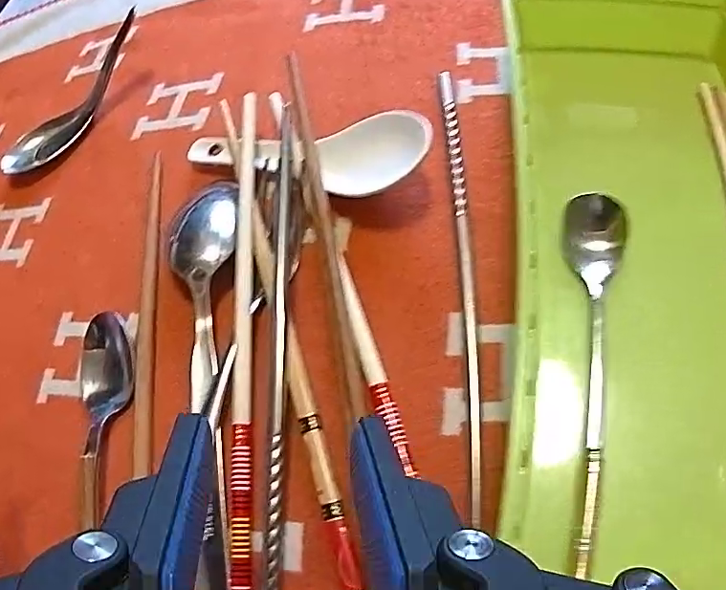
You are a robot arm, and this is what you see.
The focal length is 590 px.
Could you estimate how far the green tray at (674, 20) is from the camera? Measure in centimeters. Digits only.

23.1

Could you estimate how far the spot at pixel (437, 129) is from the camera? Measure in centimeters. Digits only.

25.4

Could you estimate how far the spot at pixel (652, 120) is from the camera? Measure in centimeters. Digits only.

23.1

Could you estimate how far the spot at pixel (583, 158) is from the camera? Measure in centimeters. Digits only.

22.9

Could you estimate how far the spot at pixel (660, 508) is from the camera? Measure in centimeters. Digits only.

16.3

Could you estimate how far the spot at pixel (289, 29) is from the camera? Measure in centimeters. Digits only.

31.2

